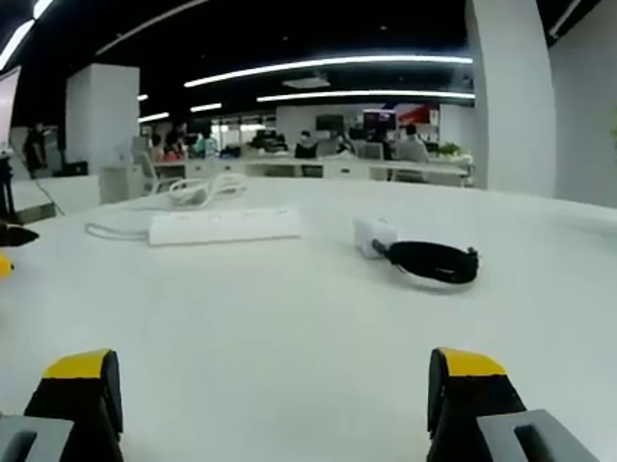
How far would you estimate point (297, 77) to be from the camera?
4.84 m

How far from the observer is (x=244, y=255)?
0.34m

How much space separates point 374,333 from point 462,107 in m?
5.77

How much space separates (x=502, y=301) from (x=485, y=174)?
315.1cm

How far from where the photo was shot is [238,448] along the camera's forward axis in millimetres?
103

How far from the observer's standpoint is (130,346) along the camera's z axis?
163 millimetres

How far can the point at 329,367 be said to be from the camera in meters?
0.16

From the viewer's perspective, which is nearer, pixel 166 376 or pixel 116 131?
pixel 166 376

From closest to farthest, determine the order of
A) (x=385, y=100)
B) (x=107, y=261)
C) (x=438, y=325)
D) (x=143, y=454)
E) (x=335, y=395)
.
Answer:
(x=143, y=454), (x=335, y=395), (x=438, y=325), (x=107, y=261), (x=385, y=100)

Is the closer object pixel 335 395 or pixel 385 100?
pixel 335 395

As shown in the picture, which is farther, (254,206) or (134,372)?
(254,206)

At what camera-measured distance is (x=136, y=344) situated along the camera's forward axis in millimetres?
166

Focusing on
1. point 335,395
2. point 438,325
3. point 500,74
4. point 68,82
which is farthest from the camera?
point 68,82

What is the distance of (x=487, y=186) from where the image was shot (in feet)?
8.96

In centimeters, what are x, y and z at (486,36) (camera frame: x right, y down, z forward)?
(197.0, -201.8, 233.6)

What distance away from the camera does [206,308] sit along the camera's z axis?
0.22m

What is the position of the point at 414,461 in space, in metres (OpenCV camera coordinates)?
(0.047, 0.095, 0.094)

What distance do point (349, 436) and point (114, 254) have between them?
0.35m

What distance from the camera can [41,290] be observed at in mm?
213

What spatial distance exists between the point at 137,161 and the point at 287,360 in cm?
399.1

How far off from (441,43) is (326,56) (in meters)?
1.84

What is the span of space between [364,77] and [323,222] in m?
5.18

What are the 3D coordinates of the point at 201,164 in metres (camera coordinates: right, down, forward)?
(-1.145, -0.715, 3.076)
